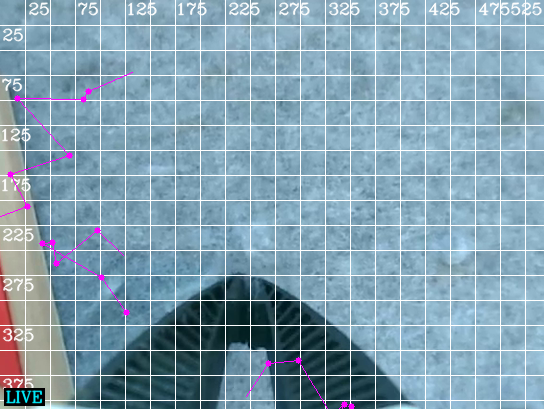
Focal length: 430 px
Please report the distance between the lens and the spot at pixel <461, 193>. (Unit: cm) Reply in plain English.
I'd say 15.0 centimeters.

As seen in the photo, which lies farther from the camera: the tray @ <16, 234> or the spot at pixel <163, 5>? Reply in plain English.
It would be the spot at pixel <163, 5>.

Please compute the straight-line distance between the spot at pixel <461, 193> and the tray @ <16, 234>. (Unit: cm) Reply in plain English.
Roughly 14.7 centimeters in a straight line.

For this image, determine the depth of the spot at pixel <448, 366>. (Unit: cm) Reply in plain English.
The camera is 14.0 centimeters from the spot at pixel <448, 366>.

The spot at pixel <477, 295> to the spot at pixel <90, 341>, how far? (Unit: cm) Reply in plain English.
About 12.6 centimeters, straight-line.

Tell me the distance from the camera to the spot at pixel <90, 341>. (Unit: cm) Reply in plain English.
I'd estimate 13.8 centimeters.

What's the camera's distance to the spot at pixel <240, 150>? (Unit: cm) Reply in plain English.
15.1 centimeters, roughly.

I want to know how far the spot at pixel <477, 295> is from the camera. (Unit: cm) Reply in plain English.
Somewhere near 14.5 centimeters.

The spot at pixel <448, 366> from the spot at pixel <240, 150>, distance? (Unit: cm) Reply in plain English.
Somewhere around 9.7 centimeters.

